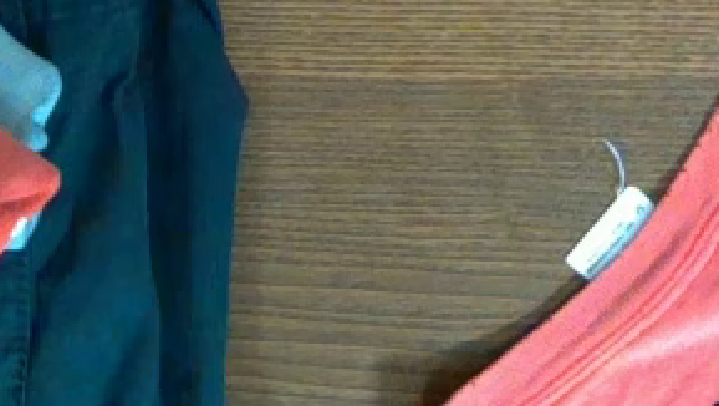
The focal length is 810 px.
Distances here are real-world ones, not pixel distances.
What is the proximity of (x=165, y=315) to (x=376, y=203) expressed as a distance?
7.7 centimetres

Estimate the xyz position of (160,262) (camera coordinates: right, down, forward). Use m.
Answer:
(-0.061, 0.018, 0.246)

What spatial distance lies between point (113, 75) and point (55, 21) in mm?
23

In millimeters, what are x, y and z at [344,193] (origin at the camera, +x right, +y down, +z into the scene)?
(-5, -4, 271)

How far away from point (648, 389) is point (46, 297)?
0.616 ft

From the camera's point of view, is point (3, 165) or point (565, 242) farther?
point (565, 242)

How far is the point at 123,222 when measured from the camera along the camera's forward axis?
238 mm

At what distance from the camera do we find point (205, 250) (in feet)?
0.820

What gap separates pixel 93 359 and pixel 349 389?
0.083m

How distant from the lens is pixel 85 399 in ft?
0.755

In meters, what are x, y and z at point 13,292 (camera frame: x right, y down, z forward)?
(-0.099, 0.026, 0.227)

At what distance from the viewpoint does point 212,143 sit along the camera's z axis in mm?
254

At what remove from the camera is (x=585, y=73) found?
271mm

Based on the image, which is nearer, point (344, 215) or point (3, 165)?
point (3, 165)

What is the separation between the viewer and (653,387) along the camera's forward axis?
26.4 centimetres

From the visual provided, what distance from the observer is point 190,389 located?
247 millimetres

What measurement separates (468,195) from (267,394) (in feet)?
0.306

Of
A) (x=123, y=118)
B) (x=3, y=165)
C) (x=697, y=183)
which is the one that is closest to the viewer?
(x=3, y=165)

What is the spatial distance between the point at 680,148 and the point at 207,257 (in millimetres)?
157

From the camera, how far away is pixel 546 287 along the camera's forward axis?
26.9 centimetres

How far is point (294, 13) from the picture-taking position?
0.273m

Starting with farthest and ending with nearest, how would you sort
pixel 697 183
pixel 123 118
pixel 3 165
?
pixel 697 183, pixel 123 118, pixel 3 165
